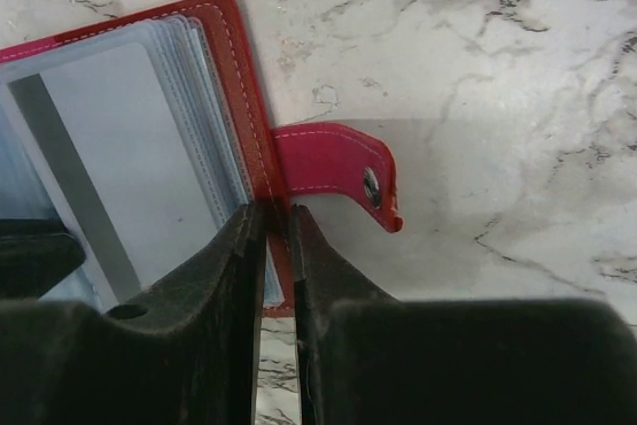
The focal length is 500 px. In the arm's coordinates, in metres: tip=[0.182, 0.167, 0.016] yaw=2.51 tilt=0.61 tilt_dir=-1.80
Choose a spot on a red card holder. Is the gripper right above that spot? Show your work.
Red card holder: pixel (316, 157)
Spot straight below the gripper: (281, 207)
Gap right in the picture ≈ 0.011 m
Gap up in the picture ≈ 0.018 m
Picture right, in the arm's axes = (cos(yaw), sin(yaw)) = (cos(2.51), sin(2.51)) = (-0.807, 0.590)
Picture up, in the arm's axes = (-sin(yaw), cos(yaw)) = (-0.590, -0.807)
Move = gap right × picture right + gap up × picture up = 0.011 × (-0.807, 0.590) + 0.018 × (-0.590, -0.807) = (-0.019, -0.008) m
Goal = tip + move = (0.182, 0.167) + (-0.019, -0.008) = (0.163, 0.159) m
Distance to move = √((-0.019)² + (-0.008)²) = 0.021 m
Lined up (within 0.02 m)? 0.021 ≥ 0.02, so no
